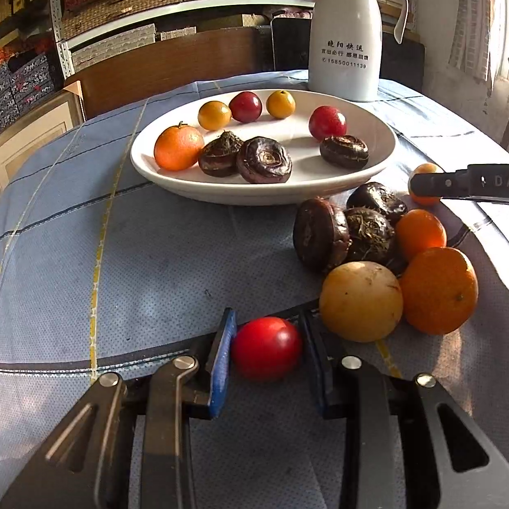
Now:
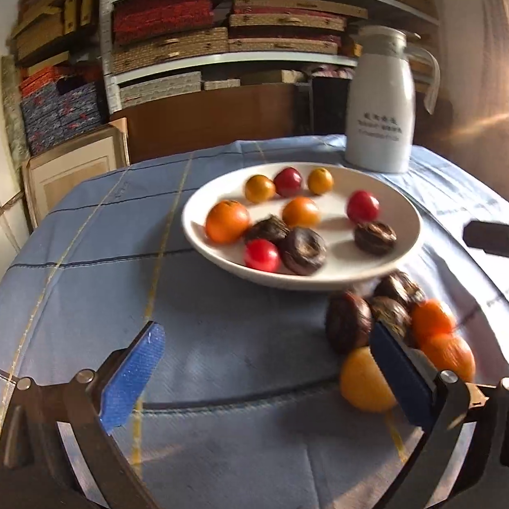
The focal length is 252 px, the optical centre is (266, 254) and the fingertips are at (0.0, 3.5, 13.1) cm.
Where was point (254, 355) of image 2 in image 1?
[214, 285]
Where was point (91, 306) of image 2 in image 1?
[44, 262]
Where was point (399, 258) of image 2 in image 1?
[373, 164]
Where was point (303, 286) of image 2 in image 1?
[265, 198]
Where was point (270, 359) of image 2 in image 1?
[233, 288]
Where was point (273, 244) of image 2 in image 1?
[229, 157]
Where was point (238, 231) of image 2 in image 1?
[191, 153]
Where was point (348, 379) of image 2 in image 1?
[328, 299]
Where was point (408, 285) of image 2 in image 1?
[387, 197]
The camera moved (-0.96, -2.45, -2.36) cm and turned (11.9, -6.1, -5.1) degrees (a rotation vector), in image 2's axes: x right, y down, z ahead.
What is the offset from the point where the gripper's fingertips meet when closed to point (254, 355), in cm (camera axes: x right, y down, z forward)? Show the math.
In image 1: (214, 285)
Lens distortion: too large to triangulate
Estimated depth ≈ 16.4 cm
Right of the camera ≈ -0.9 cm
Down from the camera ≈ 7.0 cm
From the fingertips = (right, down, depth) - fingertips = (-0.9, 7.0, 16.4) - (0.0, 3.5, 13.1) = (-0.9, 3.5, 3.3) cm
Would closing now pinch that exact spot? no
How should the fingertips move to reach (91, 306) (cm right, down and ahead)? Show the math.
In image 1: (44, 262)
Lens distortion: too large to triangulate
Estimated depth ≈ 19.7 cm
Right of the camera ≈ -16.9 cm
Down from the camera ≈ 5.0 cm
From the fingertips = (right, down, depth) - fingertips = (-16.9, 5.0, 19.7) - (0.0, 3.5, 13.1) = (-16.9, 1.5, 6.6) cm
Would closing now pinch that exact spot? no
